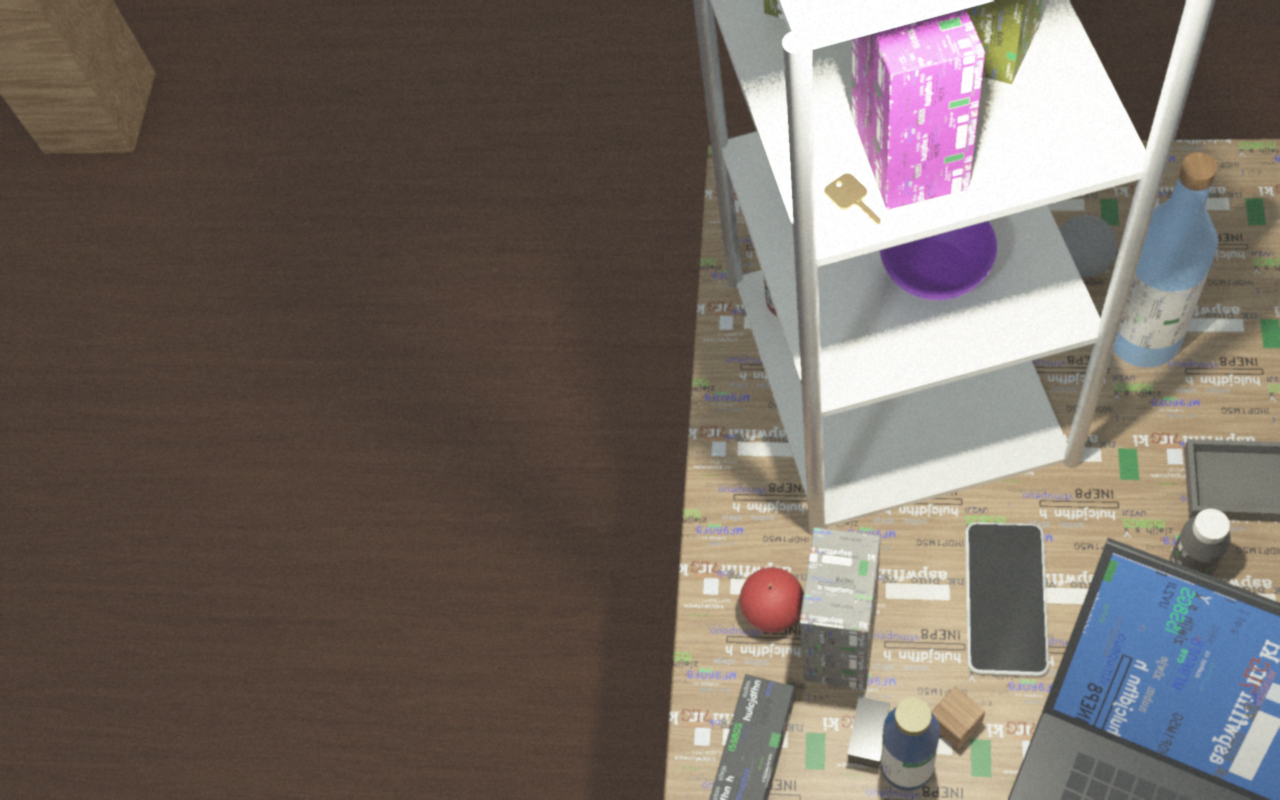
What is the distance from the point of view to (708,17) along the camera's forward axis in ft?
4.541

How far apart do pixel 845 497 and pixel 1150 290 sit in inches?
14.22

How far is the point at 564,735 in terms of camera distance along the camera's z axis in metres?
2.434

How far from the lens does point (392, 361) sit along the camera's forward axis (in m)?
2.787

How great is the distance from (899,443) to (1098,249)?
0.296 meters

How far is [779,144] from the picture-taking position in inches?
48.75

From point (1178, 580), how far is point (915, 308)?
0.326m

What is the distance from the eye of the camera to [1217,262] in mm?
1717

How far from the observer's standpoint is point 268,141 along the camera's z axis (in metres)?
3.053

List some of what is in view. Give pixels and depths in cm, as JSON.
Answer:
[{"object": "box", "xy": [918, 106], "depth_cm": 109.5}, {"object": "block", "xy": [958, 717], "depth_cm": 148.0}]

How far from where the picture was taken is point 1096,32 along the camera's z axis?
9.675 ft

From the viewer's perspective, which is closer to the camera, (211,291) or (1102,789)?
(1102,789)

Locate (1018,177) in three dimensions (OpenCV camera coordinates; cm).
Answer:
(28.5, -16.7, 119.9)

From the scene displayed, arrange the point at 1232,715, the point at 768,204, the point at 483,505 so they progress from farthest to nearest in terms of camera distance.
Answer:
the point at 483,505, the point at 768,204, the point at 1232,715

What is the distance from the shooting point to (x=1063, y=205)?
1.773 m

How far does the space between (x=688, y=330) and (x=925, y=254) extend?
130.1cm

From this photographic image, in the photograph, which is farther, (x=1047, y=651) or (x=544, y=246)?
(x=544, y=246)

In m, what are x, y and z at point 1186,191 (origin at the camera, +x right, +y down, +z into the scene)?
(0.493, -0.188, 1.436)
